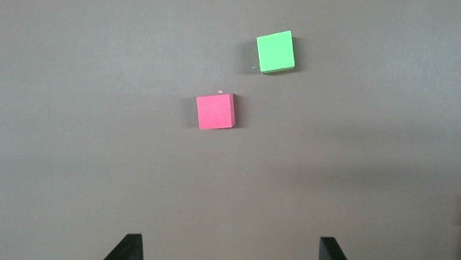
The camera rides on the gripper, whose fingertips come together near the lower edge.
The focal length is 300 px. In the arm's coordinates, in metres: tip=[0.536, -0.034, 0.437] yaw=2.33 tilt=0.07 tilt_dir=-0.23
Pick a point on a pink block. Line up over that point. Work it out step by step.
Pink block: pixel (215, 108)
Where the gripper would land: (257, 141)
Error right in the picture ≈ -0.072 m
Error up in the picture ≈ 0.070 m
Picture right, in the arm's axes = (cos(yaw), sin(yaw)) = (cos(2.33), sin(2.33)) = (-0.688, 0.725)
Picture up, in the arm's axes = (-sin(yaw), cos(yaw)) = (-0.725, -0.688)
Move = error right × picture right + error up × picture up = -0.072 × (-0.688, 0.725) + 0.070 × (-0.725, -0.688) = (-0.001, -0.100) m
Target = tip + move = (0.536, -0.034) + (-0.001, -0.100) = (0.535, -0.134) m
Length of the move = √((-0.001)² + (-0.100)²) = 0.100 m
Lined up to begin with (within 0.02 m)? 0.100 ≥ 0.02, so no
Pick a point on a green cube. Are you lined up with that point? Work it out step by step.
Green cube: pixel (276, 57)
Where the gripper would land: (257, 141)
Error right in the picture ≈ 0.036 m
Error up in the picture ≈ 0.156 m
Picture right, in the arm's axes = (cos(yaw), sin(yaw)) = (cos(2.33), sin(2.33)) = (-0.688, 0.725)
Picture up, in the arm's axes = (-sin(yaw), cos(yaw)) = (-0.725, -0.688)
Move = error right × picture right + error up × picture up = 0.036 × (-0.688, 0.725) + 0.156 × (-0.725, -0.688) = (-0.138, -0.081) m
Target = tip + move = (0.536, -0.034) + (-0.138, -0.081) = (0.398, -0.115) m
Length of the move = √((-0.138)² + (-0.081)²) = 0.160 m
Lined up (within 0.02 m)? 0.160 ≥ 0.02, so no
